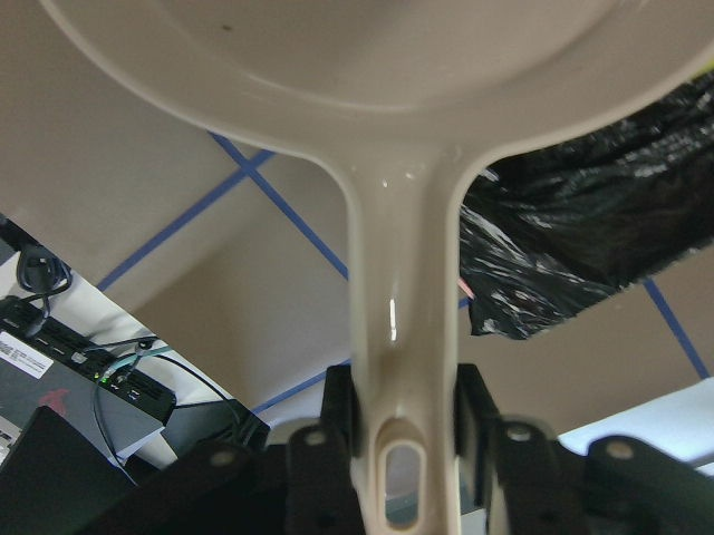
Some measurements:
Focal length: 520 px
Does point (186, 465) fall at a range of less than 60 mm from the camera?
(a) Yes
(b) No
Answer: (b)
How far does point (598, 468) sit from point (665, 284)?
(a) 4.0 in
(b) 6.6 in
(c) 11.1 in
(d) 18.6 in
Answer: (d)
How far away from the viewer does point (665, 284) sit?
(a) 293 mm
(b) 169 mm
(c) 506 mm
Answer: (c)
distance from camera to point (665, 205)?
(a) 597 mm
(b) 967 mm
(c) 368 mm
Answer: (c)
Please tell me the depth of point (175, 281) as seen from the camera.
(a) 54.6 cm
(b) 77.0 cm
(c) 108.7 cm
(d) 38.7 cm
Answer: (a)
